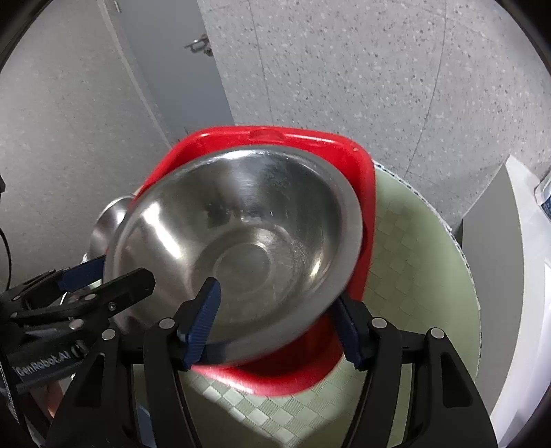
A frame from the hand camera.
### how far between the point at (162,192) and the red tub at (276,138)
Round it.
12 centimeters

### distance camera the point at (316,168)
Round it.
15 centimeters

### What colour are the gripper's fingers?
The gripper's fingers are black.

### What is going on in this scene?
A black gripper is reaching in from the bottom of the view and holding a round bowl tilted over another container. Below them is a pale green rounded surface, with a speckled grey surface beyond it. Part of a white object is visible at the right edge.

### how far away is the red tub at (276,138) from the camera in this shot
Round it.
20 centimeters

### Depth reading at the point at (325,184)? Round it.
14 centimeters

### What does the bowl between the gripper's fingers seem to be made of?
It seems to be made of shiny metal, such as stainless steel.

